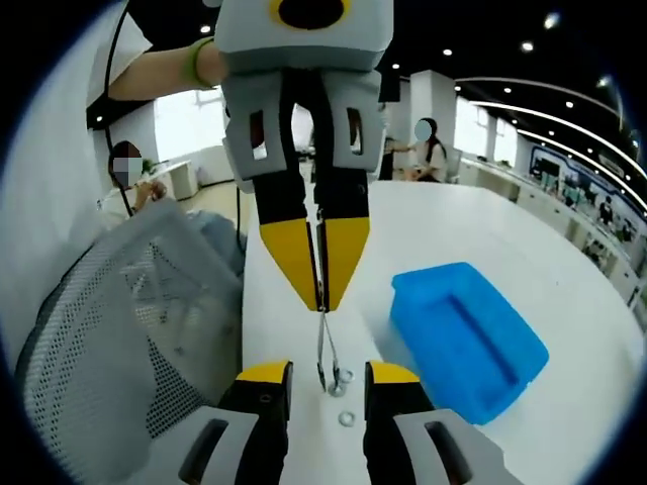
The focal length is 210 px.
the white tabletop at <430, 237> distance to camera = 15.5 inches.
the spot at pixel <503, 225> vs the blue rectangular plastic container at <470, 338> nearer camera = The blue rectangular plastic container at <470, 338>.
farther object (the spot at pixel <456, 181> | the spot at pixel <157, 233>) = The spot at pixel <456, 181>.
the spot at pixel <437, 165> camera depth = 71.8 inches.
